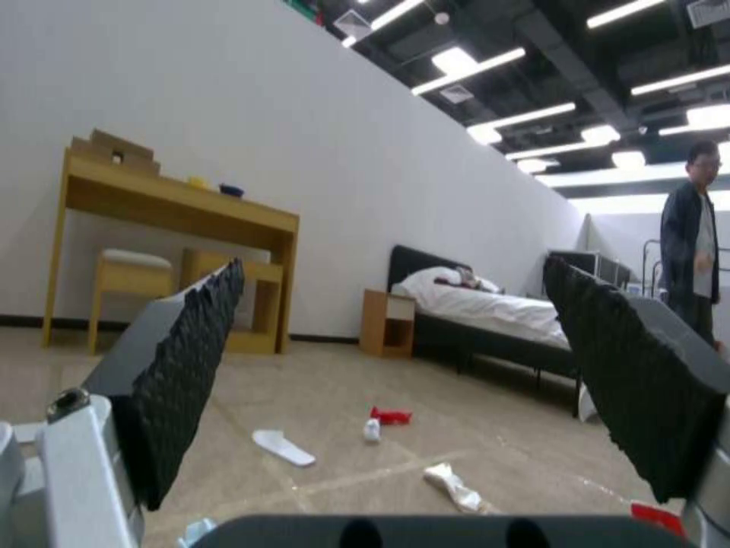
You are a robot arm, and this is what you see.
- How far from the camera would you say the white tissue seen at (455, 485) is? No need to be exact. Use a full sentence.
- In this image, the depth of the white tissue seen at (455, 485) is roughly 4 feet.
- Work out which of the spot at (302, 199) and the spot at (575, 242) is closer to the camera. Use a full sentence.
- In the comparison between the spot at (302, 199) and the spot at (575, 242), the closer to the camera is the spot at (302, 199).
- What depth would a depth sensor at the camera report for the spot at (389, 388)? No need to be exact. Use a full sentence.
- The spot at (389, 388) sits 7 feet from the camera.
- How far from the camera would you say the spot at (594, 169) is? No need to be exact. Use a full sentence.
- The camera is separated from the spot at (594, 169) by 24 feet.
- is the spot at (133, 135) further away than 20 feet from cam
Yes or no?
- No.
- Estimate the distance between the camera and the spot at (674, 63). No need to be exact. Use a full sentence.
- In camera coordinates, the spot at (674, 63) has a depth of 18 feet.
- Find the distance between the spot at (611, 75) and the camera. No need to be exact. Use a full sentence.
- The depth at the spot at (611, 75) is 19 feet.
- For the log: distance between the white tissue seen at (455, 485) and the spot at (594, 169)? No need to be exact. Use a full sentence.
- A string stretched from the white tissue seen at (455, 485) to the spot at (594, 169) would measure 26 feet.
